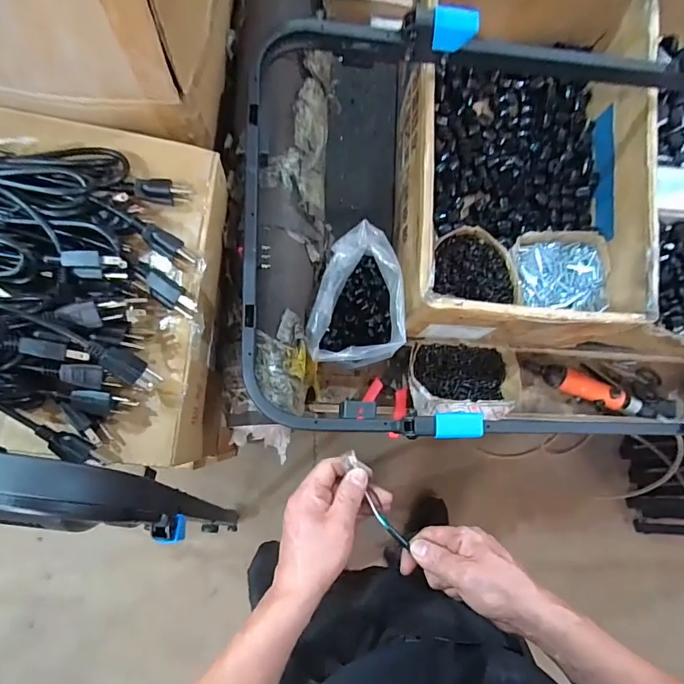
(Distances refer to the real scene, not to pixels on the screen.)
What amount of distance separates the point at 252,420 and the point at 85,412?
0.176m

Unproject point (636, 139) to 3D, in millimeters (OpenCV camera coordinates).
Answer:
(442, -294, 727)

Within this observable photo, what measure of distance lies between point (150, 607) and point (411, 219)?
1.308m

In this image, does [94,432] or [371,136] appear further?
[371,136]

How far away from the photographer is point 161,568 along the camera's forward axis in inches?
50.10

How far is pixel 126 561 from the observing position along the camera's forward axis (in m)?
1.274

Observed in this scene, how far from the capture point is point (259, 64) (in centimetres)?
58.5

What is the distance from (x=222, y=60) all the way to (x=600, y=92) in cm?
64.3

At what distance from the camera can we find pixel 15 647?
122.6 centimetres

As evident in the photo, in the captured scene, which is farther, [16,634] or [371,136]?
[16,634]

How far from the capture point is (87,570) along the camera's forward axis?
4.172 feet

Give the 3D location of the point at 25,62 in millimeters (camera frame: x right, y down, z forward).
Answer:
(-280, -241, 447)

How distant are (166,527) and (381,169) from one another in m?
0.683

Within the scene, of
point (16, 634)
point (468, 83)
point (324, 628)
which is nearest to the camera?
point (324, 628)

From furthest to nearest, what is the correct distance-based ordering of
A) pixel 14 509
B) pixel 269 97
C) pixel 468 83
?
pixel 468 83, pixel 269 97, pixel 14 509

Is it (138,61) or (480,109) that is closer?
(138,61)

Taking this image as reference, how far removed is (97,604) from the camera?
4.149ft

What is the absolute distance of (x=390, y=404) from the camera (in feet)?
2.567

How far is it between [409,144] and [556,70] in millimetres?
330

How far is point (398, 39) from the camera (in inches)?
24.03

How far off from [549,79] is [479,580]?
844mm

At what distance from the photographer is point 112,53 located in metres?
0.439

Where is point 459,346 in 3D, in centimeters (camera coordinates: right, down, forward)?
(19.7, 1.4, 75.9)
